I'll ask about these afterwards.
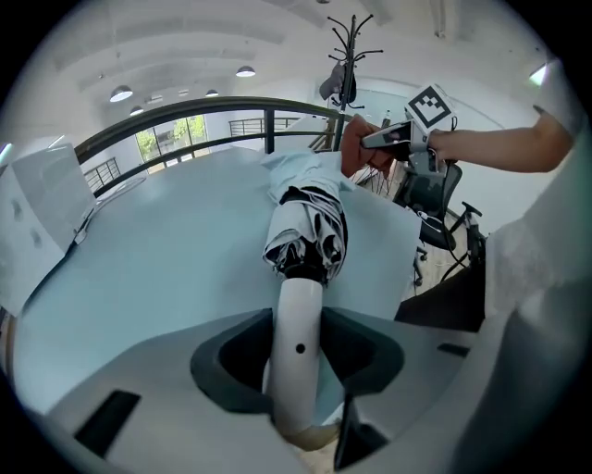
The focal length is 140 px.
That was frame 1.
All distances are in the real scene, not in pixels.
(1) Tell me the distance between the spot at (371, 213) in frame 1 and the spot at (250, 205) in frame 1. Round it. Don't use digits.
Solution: twenty-two centimetres
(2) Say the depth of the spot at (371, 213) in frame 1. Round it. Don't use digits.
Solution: twenty-four centimetres
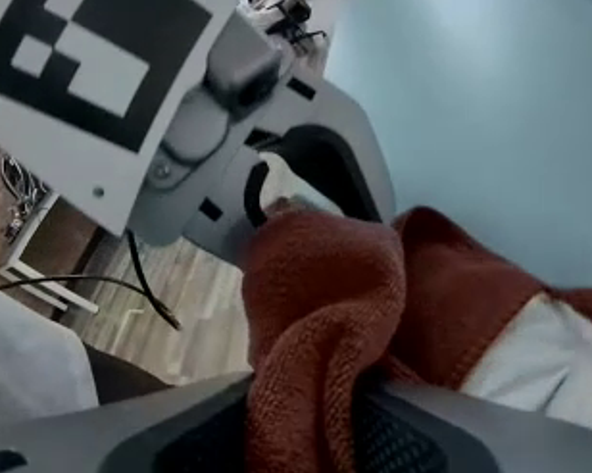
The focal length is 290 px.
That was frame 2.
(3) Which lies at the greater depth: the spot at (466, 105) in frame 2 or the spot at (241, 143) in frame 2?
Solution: the spot at (466, 105) in frame 2
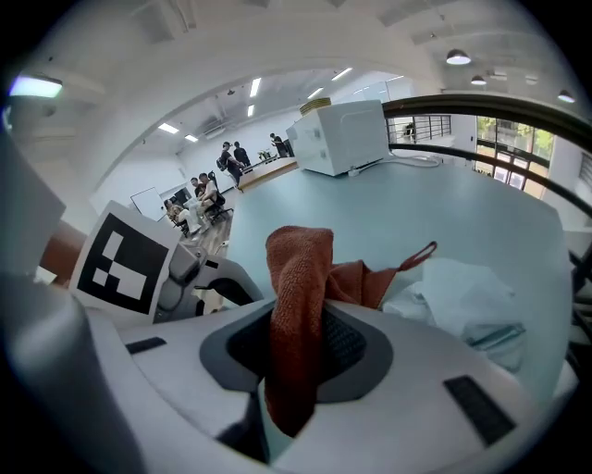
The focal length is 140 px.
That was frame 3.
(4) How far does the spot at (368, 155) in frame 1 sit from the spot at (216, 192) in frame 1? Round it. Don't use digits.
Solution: thirty-three centimetres
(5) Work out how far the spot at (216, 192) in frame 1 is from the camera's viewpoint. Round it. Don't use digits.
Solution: twenty-five centimetres
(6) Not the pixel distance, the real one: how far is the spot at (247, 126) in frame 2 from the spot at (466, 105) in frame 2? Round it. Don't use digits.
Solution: twenty centimetres
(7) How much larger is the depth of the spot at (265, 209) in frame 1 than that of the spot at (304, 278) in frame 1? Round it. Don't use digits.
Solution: twelve centimetres
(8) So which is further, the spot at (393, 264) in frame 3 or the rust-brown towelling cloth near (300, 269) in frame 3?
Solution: the spot at (393, 264) in frame 3
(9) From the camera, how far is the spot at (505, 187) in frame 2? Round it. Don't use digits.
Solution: sixteen centimetres
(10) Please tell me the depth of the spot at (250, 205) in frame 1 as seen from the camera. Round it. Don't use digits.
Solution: twenty-two centimetres
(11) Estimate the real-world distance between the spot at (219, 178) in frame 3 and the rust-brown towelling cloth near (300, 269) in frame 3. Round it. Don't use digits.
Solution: six hundred eight centimetres
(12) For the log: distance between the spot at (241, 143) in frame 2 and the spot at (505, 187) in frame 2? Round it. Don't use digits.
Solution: sixteen centimetres
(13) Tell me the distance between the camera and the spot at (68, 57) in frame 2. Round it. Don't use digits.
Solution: six centimetres
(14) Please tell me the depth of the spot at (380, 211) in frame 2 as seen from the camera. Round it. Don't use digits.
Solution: fifteen centimetres
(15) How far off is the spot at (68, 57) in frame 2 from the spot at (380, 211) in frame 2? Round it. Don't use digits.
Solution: fourteen centimetres
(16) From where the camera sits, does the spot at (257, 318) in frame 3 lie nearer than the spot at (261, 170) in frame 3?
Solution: yes
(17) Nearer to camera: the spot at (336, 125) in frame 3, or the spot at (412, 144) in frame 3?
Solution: the spot at (336, 125) in frame 3
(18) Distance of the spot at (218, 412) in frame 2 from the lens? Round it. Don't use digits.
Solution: seven centimetres
